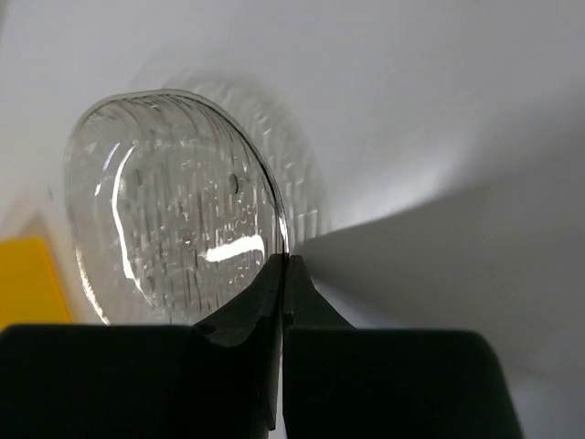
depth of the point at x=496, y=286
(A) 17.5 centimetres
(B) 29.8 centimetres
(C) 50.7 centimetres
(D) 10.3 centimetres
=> D
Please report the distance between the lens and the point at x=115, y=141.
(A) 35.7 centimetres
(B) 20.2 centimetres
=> B
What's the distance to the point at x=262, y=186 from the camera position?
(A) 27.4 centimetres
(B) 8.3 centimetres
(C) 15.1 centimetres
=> C
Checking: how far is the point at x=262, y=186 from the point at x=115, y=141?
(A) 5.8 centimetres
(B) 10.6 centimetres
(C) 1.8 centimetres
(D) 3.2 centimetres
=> B
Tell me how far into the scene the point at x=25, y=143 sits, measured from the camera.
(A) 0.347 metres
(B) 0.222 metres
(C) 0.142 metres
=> A
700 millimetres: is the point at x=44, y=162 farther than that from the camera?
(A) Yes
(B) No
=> B
